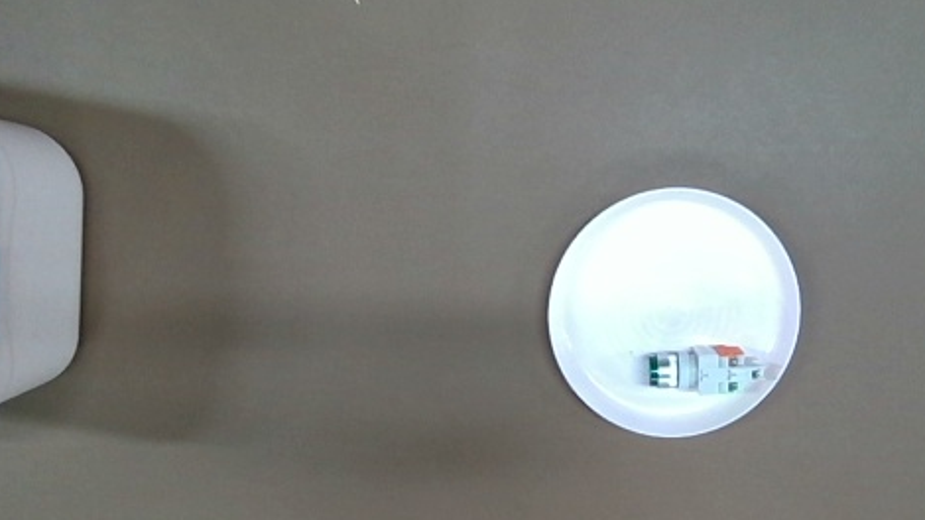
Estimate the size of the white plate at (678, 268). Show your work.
True size ≈ 18.5 cm
Opposite edges: (618, 425), (730, 201)
Size in pixels = √((730 − 618)² + (425 − 201)²) = 250 px
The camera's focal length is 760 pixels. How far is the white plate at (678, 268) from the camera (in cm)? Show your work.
Distance = focal length × true size ÷ size in pixels = 760 × 18.5 ÷ 250 = 56.2 cm
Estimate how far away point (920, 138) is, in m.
0.55
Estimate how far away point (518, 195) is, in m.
0.57
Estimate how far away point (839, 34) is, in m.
0.54
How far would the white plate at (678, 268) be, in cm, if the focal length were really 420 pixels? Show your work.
Distance = focal length × true size ÷ size in pixels = 420 × 18.5 ÷ 250 = 31.1 cm
